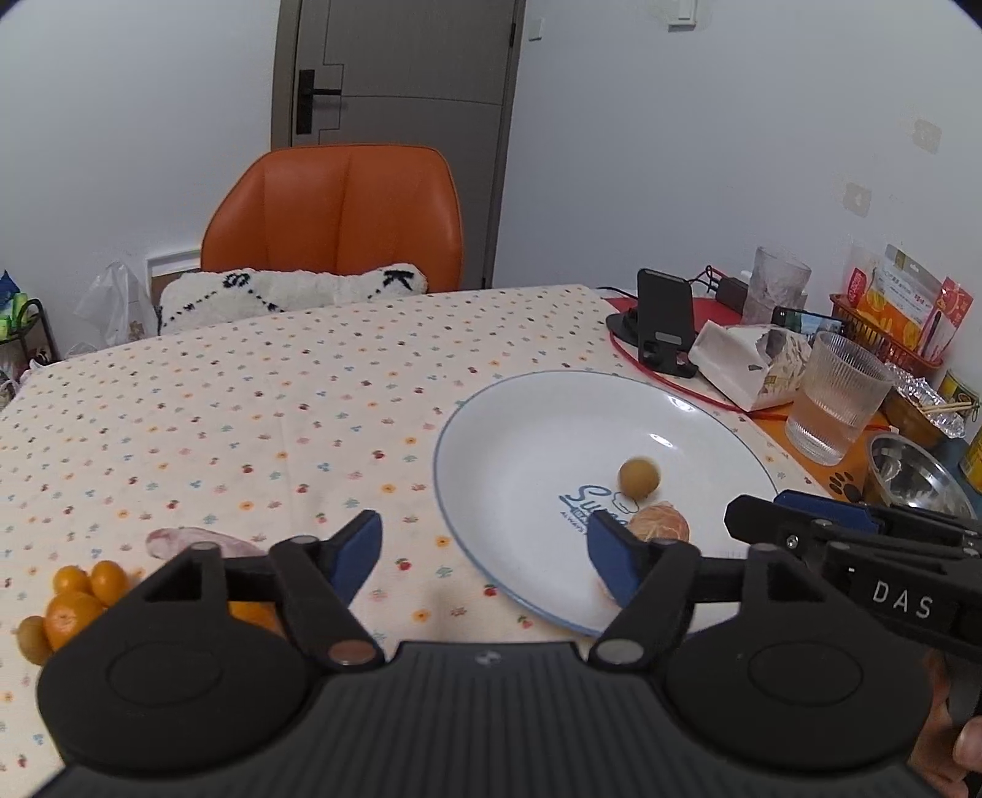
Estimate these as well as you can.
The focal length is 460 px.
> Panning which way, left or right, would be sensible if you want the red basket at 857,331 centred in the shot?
right
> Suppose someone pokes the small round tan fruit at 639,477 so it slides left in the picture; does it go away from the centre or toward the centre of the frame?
toward the centre
